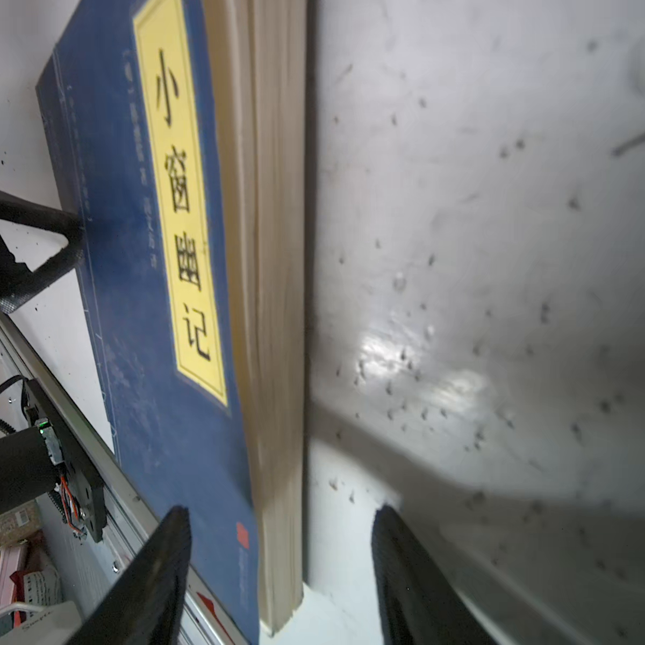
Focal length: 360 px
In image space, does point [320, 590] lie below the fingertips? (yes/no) Yes.
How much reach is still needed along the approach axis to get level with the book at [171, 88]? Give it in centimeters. 4.0
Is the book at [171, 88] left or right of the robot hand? left
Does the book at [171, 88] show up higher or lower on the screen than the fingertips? Higher.
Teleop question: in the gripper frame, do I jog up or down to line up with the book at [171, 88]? up
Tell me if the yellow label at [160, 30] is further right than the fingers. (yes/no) No.
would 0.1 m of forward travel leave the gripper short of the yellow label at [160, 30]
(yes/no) No.
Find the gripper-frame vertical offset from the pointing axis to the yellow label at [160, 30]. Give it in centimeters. up 10.6
